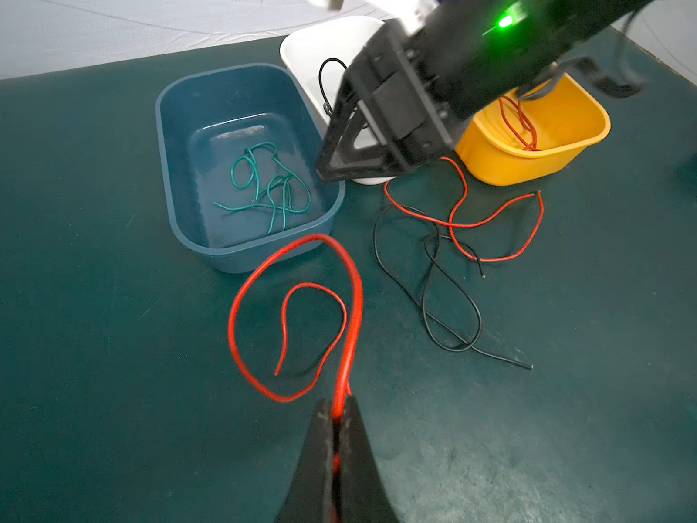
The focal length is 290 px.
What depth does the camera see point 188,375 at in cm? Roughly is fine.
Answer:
26 centimetres
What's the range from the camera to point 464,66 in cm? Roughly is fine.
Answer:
15 centimetres
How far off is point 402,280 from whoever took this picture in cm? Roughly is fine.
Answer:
32 centimetres
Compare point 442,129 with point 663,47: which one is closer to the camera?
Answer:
Point 442,129
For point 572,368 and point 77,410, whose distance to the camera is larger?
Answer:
Point 572,368
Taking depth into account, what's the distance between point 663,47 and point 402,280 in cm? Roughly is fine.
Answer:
71 centimetres
